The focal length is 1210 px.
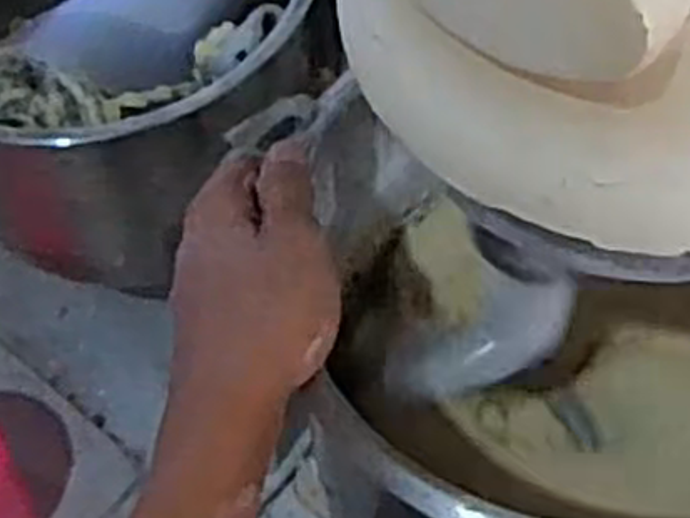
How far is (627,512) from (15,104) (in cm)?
44.6

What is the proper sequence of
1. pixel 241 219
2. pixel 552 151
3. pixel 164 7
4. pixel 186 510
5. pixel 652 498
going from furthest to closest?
1. pixel 164 7
2. pixel 652 498
3. pixel 241 219
4. pixel 186 510
5. pixel 552 151

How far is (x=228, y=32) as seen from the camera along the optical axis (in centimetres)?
76.9

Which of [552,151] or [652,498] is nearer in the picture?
[552,151]

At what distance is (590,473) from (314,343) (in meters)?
0.23

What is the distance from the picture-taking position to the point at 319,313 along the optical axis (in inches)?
17.27

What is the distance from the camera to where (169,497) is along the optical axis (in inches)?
16.01

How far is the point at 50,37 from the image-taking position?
748mm

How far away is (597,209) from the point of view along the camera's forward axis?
324mm

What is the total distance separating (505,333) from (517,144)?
18.2 centimetres

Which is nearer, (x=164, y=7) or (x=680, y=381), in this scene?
(x=680, y=381)

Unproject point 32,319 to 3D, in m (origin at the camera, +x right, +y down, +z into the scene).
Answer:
(-0.242, 0.047, 0.933)

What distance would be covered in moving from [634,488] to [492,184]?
311mm

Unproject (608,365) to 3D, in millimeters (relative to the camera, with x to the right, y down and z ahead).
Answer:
(136, 55, 622)

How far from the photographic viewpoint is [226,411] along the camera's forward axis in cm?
41.3

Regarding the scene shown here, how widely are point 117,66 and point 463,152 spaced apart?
1.531 feet

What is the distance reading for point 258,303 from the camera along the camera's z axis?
424 mm

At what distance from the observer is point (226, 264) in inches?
17.37

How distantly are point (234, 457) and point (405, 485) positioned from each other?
6.3 cm

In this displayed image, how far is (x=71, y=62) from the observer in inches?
29.43

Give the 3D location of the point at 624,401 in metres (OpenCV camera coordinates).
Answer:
(0.142, 0.073, 0.615)

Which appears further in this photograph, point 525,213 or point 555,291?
point 555,291

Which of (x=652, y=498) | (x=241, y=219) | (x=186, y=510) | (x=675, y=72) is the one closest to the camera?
(x=675, y=72)
